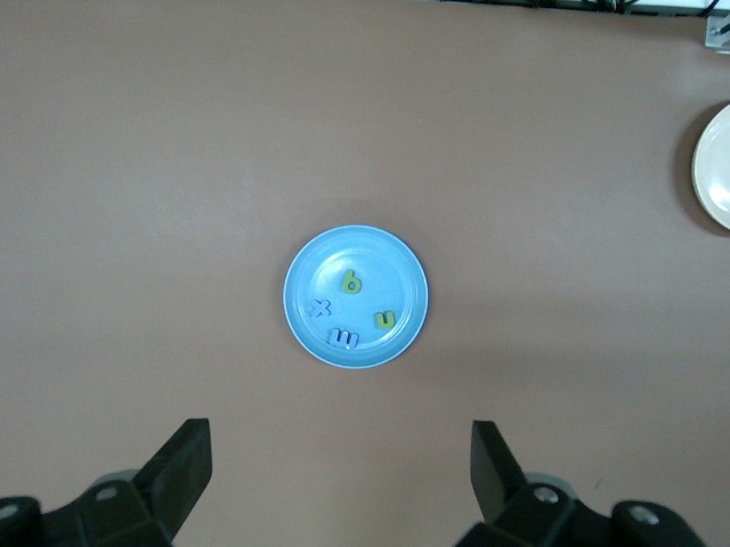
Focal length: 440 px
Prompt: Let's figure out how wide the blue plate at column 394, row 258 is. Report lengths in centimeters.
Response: 20.0 cm

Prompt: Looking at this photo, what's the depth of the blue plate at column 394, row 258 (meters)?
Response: 0.625 m

